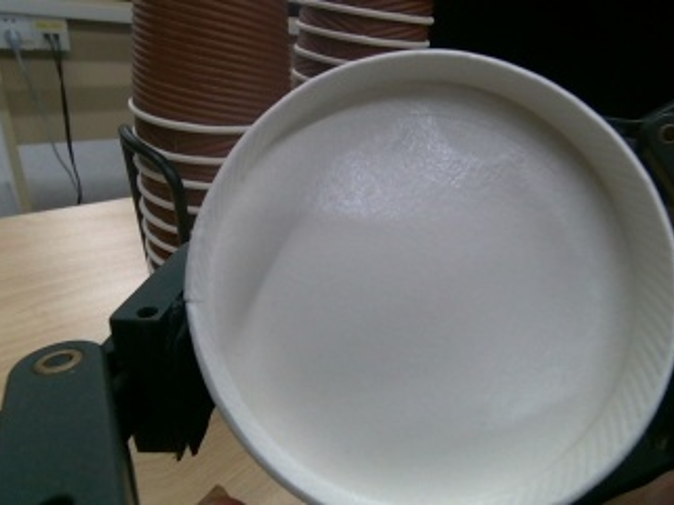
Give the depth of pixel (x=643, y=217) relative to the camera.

around 77 mm

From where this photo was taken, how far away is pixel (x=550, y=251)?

around 83 mm

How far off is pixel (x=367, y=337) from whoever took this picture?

around 84 mm

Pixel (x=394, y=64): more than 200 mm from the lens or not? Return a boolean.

false

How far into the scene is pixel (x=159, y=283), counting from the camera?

around 88 mm

